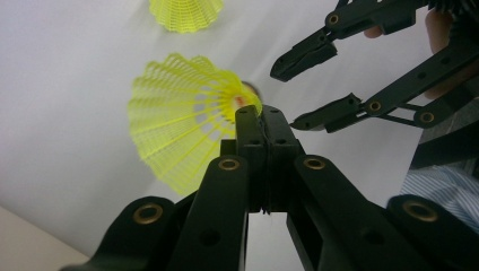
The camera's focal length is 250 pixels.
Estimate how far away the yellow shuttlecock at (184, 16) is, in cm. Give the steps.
Real size ≈ 5.7 cm
Edge pixels: (155, 16), (217, 16)
Size in pixels = 217 − 155 = 62 px
Depth = focal length × real size / size in pixels = 250 × 5.7 / 62 = 23.0 cm
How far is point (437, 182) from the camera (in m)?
0.347
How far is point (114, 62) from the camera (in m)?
0.220
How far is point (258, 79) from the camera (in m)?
0.247
